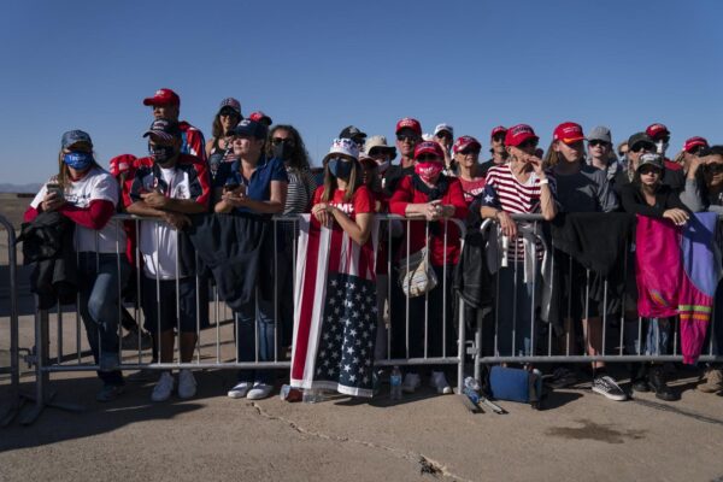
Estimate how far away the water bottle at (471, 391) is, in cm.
533.2
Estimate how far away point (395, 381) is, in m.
5.305
